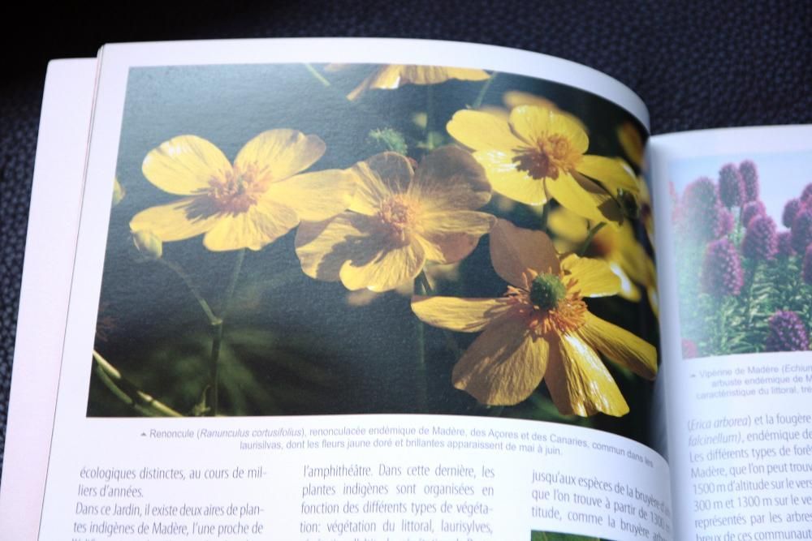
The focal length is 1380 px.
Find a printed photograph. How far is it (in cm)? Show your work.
Location: (376, 246)
Endpoints: (108, 238), (652, 259)
Apparent size = sqrt((652 - 108)^2 + (259 - 238)^2) = 544 px
Real size: about 13.5 cm
Depth = focal length * real size / apparent size = 1380 * 13.5 / 544 = 34.2 cm
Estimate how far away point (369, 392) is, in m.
0.328
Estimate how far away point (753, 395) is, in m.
0.346
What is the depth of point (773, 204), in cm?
36.5
